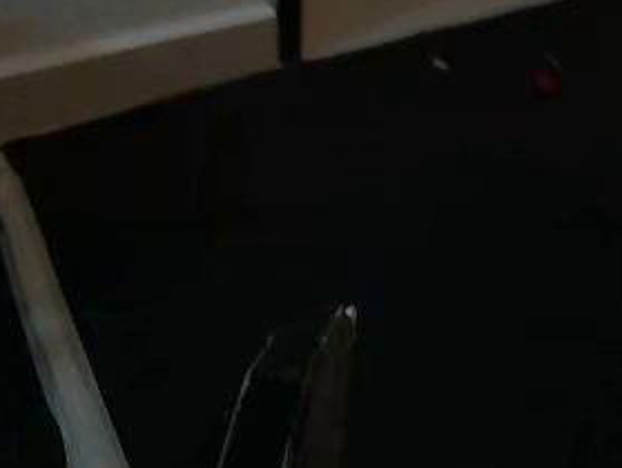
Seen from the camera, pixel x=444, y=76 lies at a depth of 106.8 cm.
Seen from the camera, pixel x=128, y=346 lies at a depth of 86.2 cm.
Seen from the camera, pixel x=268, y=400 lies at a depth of 8.5 cm.
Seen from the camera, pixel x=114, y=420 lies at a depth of 82.5 cm.
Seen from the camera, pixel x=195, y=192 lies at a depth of 95.4 cm.
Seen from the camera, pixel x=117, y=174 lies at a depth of 96.3 cm.
